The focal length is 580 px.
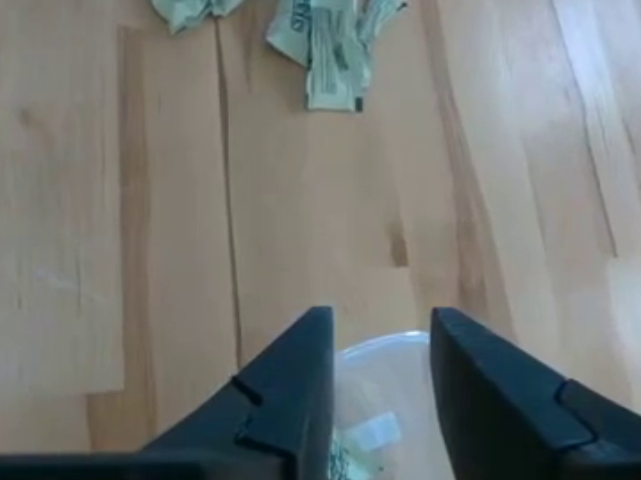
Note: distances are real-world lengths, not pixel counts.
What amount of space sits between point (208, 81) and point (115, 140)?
0.168 feet

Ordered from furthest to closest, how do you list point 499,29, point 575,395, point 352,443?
point 499,29
point 352,443
point 575,395

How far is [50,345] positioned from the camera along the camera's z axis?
214 millimetres

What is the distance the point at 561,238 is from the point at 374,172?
120mm

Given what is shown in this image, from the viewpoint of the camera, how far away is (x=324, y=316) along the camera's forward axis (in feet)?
0.332

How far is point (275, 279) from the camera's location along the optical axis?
25.3 cm

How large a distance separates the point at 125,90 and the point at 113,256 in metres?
0.073

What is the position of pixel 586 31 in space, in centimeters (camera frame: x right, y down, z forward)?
(17.8, -13.9, 38.1)

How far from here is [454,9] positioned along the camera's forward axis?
1.110 ft

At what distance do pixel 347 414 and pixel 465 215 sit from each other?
0.121 m

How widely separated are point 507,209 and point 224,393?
271mm

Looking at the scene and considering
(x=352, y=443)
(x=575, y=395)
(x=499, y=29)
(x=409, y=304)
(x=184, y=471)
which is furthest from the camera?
(x=499, y=29)

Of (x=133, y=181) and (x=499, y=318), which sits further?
(x=499, y=318)

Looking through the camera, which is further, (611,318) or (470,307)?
(611,318)

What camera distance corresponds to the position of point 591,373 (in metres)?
0.308

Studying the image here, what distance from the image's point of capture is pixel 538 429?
0.212 ft

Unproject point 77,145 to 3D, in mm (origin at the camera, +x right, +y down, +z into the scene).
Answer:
(-97, -38, 236)

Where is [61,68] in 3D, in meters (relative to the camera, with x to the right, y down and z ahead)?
(-0.106, -0.070, 0.241)

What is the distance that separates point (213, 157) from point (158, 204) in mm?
33

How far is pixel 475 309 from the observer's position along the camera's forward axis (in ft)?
0.950

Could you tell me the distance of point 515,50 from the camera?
0.349 meters

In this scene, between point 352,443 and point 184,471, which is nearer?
point 184,471

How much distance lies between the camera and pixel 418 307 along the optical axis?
0.277m
